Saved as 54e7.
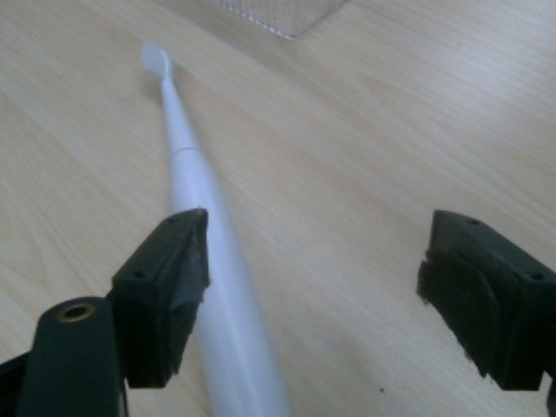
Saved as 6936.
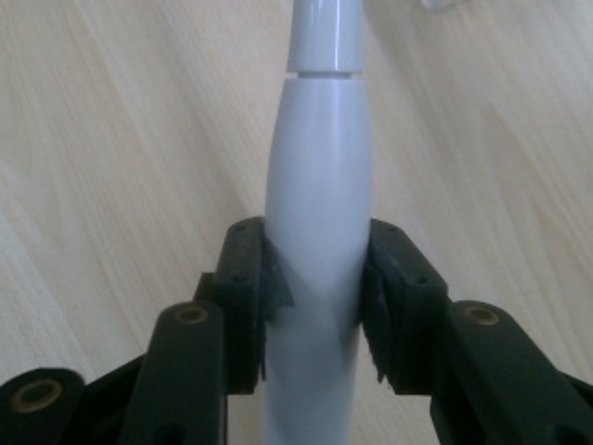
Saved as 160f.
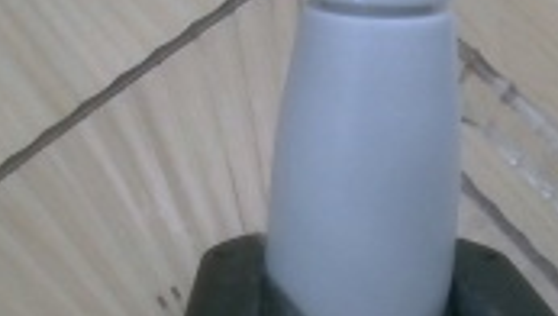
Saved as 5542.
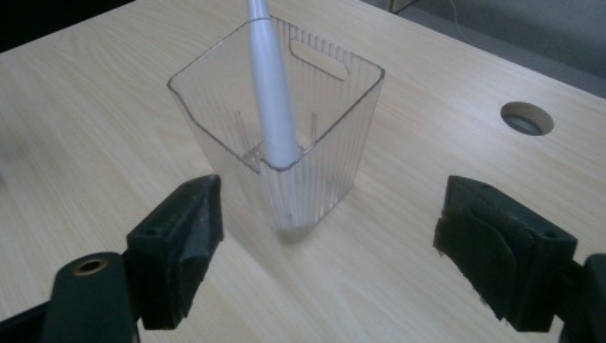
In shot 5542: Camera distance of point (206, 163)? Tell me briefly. 29.2cm.
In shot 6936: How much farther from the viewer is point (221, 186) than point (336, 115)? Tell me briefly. 8.5cm more distance.
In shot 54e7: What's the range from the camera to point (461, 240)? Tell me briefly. Somewhere near 8.6cm.
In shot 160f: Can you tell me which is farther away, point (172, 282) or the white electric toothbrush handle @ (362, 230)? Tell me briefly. Point (172, 282), I'd say.
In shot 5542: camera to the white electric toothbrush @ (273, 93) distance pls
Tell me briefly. Roughly 21.6cm from the viewpoint.
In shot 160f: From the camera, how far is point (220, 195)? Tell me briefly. Somewhere near 21.1cm.
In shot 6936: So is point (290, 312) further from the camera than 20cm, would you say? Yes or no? no
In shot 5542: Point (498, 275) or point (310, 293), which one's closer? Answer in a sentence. Pretty sure it's point (498, 275).
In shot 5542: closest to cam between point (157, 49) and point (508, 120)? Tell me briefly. Should be point (508, 120).
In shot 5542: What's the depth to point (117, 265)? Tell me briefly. 6.2cm, roughly.
